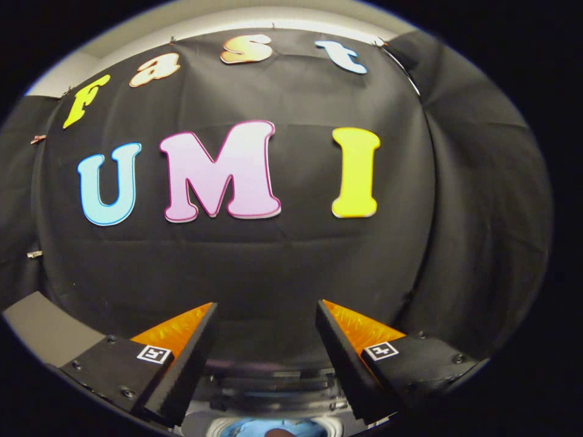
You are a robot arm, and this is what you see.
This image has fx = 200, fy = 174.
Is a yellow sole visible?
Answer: no
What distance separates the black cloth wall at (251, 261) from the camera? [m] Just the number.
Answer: 0.598
